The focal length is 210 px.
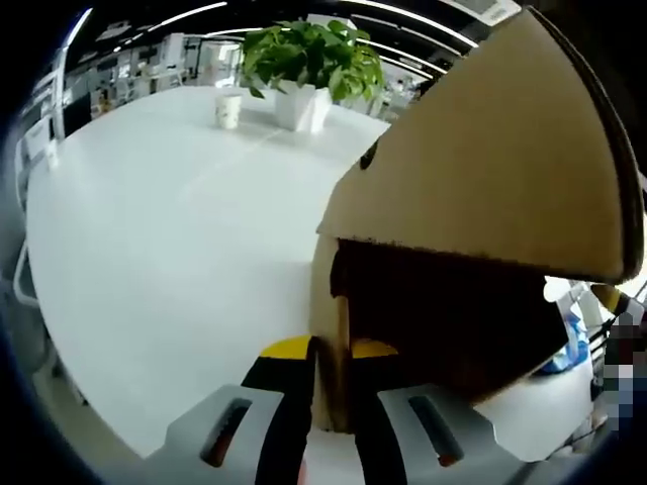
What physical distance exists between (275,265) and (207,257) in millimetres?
70

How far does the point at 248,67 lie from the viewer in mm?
350

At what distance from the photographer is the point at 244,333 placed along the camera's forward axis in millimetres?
148

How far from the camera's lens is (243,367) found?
13.0 centimetres

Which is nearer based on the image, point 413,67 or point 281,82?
point 281,82

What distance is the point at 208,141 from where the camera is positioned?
0.352m

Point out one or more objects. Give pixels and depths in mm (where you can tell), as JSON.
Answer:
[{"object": "small paper cup", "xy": [229, 110], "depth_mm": 380}, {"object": "white pot", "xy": [299, 107], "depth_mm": 426}, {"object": "brown corrugated cardboard shoe box", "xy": [445, 333]}]

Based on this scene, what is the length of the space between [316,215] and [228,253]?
12.1 centimetres

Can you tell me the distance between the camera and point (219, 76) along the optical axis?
11.857ft

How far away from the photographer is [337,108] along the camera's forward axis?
2.785 ft

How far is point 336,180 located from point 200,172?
22.3 cm

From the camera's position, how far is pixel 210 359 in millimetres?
125

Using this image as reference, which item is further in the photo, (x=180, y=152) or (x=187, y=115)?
(x=187, y=115)

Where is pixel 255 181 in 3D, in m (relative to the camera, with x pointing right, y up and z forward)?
(-0.110, 0.087, 0.290)

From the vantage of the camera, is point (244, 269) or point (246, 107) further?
point (246, 107)

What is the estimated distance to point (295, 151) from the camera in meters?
0.394

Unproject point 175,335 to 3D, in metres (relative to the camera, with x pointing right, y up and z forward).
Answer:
(-0.124, -0.076, 0.126)

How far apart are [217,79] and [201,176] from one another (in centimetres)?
582.8
